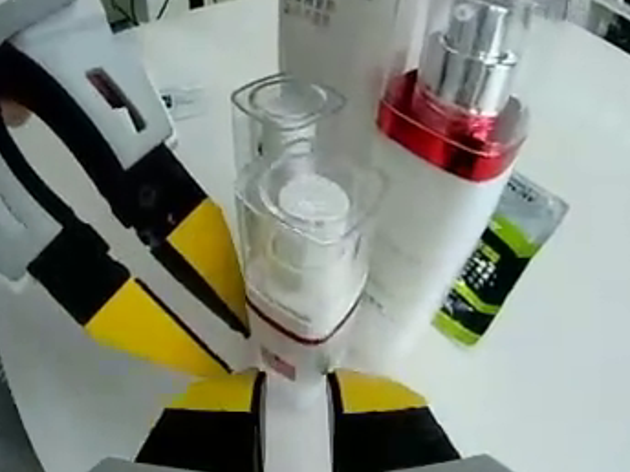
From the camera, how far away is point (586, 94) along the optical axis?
411 millimetres

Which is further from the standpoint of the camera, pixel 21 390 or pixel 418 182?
pixel 21 390

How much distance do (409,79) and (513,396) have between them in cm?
16.1

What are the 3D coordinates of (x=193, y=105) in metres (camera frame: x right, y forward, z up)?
(-0.109, 0.321, 0.117)

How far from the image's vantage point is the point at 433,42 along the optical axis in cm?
8.5

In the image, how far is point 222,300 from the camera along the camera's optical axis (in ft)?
0.398

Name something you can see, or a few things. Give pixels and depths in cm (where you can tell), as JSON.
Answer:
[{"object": "red-collared pump bottle", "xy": [447, 154], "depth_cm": 8.9}, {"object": "green-black sachet", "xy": [495, 258], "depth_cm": 21.9}, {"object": "small clear-capped bottle", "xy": [301, 255]}]

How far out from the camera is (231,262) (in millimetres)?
123

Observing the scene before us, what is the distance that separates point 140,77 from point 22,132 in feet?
0.981

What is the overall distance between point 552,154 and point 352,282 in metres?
0.309

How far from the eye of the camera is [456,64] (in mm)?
81

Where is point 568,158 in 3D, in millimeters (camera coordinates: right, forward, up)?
(241, 304, 67)

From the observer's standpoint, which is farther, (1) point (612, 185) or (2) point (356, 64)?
(1) point (612, 185)

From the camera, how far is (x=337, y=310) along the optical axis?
97mm

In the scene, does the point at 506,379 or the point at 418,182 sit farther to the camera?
the point at 506,379

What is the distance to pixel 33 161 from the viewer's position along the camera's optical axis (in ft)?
0.866

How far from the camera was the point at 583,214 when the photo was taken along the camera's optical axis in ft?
0.833

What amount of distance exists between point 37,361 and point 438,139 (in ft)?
0.697
